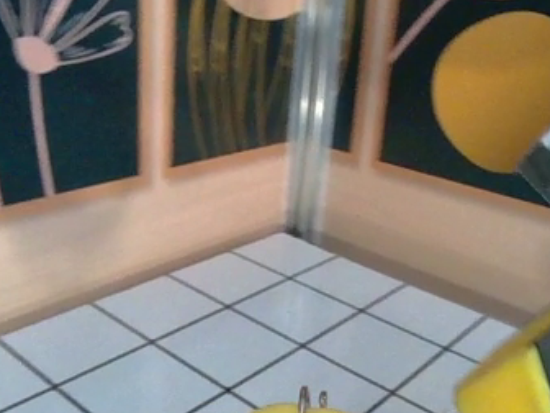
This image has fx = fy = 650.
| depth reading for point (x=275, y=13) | 801 millimetres |
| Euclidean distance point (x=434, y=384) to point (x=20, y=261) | 402 millimetres |
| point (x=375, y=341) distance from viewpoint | 634 millimetres |
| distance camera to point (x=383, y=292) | 734 millimetres |
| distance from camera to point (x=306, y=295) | 712 millimetres |
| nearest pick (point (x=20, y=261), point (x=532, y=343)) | point (x=532, y=343) |
